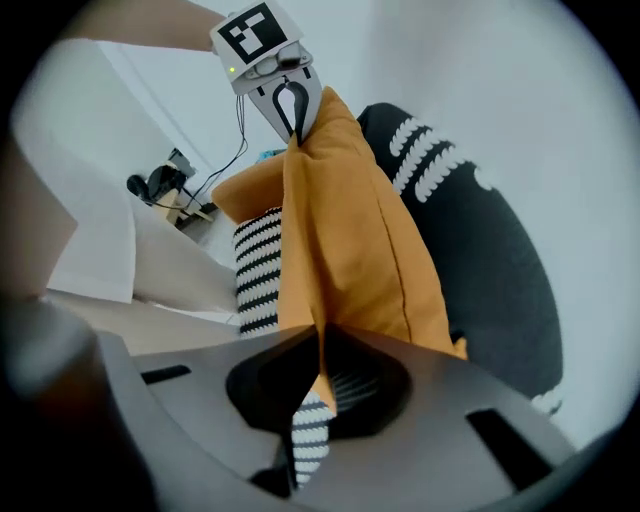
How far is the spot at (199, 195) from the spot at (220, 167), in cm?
approx 37.4 cm
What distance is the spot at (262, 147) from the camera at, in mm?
It's roughly 883 mm from the lens.
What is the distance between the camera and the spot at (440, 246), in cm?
The spot at (440, 246) sits about 25.9 cm away.
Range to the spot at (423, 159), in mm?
Depth: 250 mm.
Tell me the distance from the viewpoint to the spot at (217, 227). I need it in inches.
Approximately 44.8 in.
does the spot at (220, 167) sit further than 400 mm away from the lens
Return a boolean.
true
